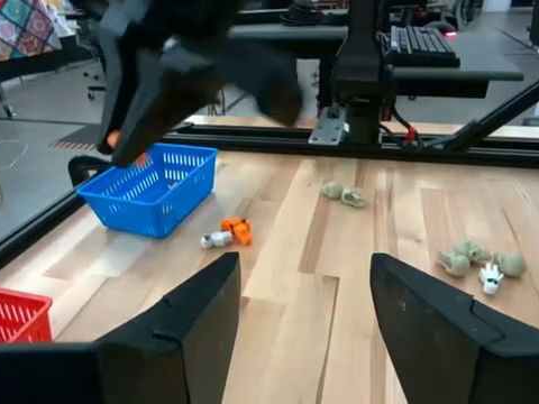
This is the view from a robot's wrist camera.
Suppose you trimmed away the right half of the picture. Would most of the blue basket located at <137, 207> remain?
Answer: yes
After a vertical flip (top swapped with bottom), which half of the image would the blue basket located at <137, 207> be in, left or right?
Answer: left
